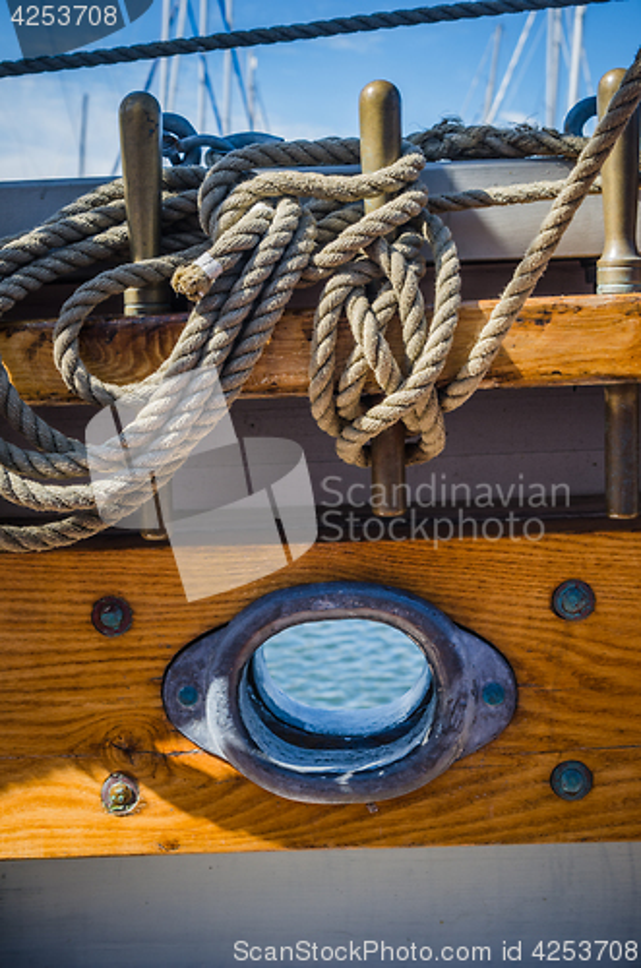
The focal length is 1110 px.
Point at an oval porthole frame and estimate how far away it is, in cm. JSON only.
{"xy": [306, 771], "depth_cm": 102.4}
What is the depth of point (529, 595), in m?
1.037
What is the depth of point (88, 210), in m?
1.015
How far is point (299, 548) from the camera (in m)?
1.032
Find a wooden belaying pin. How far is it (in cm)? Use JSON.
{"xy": [144, 223], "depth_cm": 96.9}
